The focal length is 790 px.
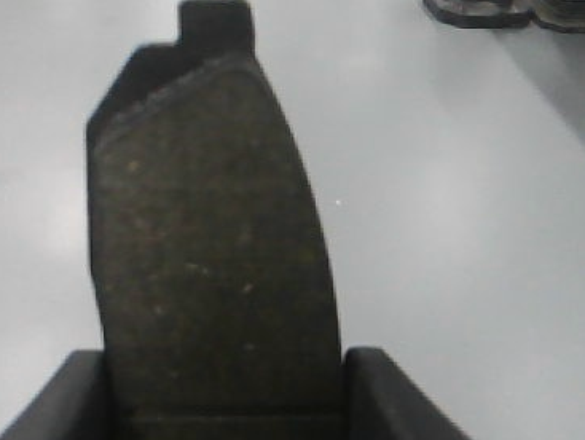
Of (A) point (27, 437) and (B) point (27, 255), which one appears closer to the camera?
(A) point (27, 437)

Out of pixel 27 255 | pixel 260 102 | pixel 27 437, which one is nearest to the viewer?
pixel 27 437

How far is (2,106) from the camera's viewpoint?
2.256 meters

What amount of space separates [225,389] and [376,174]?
78.87 inches

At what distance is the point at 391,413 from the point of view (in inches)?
4.13

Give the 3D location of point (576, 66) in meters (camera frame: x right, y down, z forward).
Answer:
(0.963, -0.527, 2.777)

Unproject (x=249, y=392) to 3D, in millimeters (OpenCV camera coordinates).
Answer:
(-6, 26, 119)

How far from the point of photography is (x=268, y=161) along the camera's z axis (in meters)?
0.118

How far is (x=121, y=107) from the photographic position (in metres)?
0.117

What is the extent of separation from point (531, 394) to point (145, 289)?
1490 millimetres

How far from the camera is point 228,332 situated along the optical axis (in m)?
0.118

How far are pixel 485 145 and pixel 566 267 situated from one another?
0.544 m

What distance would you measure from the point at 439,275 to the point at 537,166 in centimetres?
60.8

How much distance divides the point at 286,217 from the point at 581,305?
5.654 feet

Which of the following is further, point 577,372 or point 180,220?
point 577,372

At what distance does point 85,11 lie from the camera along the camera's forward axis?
2.916 meters

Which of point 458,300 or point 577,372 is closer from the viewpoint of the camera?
point 577,372

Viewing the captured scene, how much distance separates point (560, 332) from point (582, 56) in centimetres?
151.9

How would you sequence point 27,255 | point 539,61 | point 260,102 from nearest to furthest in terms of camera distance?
point 260,102
point 27,255
point 539,61

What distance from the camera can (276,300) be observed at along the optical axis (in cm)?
11.8

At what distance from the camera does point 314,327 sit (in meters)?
0.120

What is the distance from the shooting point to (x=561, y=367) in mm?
1563

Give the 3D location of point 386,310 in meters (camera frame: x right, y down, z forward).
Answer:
(0.194, 0.186, 1.656)
